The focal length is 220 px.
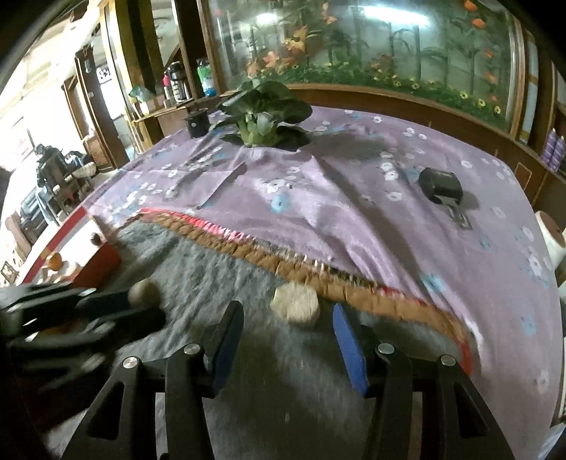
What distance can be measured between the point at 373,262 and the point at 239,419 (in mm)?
147

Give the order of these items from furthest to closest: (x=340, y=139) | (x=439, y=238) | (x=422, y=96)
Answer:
(x=422, y=96)
(x=340, y=139)
(x=439, y=238)

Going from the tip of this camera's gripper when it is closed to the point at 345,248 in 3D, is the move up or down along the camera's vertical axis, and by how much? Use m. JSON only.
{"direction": "up", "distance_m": 0.039}

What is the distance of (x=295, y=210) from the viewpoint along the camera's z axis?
21.0 cm

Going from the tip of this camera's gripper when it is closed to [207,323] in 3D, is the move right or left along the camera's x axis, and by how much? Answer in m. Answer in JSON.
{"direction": "left", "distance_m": 0.057}

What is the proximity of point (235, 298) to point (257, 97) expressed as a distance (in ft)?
0.907

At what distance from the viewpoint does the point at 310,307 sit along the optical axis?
4.97 inches

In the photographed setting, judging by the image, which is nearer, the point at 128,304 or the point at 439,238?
the point at 128,304

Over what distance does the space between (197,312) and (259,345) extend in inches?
2.17

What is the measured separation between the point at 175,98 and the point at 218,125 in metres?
1.628

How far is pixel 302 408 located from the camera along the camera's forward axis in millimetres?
103

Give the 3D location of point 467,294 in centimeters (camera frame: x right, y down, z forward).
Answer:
(15.2, 3.5, 13.3)

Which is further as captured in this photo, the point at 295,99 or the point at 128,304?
the point at 295,99

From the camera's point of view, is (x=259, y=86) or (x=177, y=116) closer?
(x=259, y=86)

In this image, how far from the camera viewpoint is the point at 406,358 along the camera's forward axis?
0.213 ft

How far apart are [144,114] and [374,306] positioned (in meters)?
2.221

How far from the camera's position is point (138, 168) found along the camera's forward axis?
1.292ft

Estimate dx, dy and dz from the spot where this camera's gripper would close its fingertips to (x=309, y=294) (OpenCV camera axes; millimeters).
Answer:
(14, -10, 2)

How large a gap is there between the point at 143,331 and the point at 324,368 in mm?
109

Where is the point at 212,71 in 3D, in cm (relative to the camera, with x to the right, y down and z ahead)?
(-48.0, -118.4, 101.0)

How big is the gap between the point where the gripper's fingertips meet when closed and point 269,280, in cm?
3.7

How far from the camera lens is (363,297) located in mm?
138

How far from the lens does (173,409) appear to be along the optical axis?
4.3 centimetres

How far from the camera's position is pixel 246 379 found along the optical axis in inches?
4.67

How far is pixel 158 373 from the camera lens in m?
0.060

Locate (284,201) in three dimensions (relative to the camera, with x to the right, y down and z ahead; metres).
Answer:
(0.000, -0.052, 0.219)

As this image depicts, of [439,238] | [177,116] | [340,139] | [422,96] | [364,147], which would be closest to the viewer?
[439,238]
